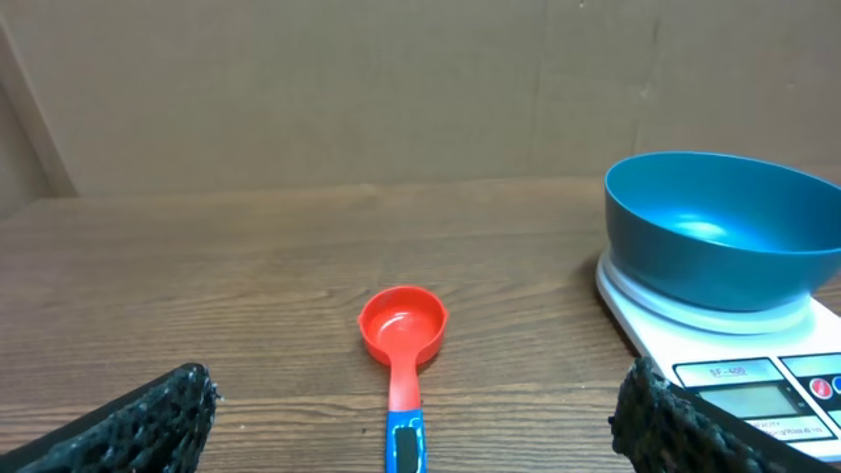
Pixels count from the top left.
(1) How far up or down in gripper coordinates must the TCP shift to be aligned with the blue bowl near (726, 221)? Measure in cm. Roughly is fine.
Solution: down by 8
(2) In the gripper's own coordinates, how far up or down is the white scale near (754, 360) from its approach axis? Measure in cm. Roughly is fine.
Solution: down by 12
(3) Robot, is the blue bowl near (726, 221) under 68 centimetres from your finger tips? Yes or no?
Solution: yes
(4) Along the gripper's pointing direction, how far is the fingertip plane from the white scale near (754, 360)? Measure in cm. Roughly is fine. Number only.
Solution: 15
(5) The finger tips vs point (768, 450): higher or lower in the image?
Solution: higher
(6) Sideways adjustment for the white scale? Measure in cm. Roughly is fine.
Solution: right by 22
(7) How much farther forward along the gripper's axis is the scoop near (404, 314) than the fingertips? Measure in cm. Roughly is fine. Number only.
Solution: 21
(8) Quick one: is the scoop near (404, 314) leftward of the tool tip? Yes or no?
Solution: yes
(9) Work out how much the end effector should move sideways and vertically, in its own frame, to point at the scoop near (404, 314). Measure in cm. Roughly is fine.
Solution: left by 1, down by 13
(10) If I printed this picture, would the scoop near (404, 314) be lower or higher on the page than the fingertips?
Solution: higher
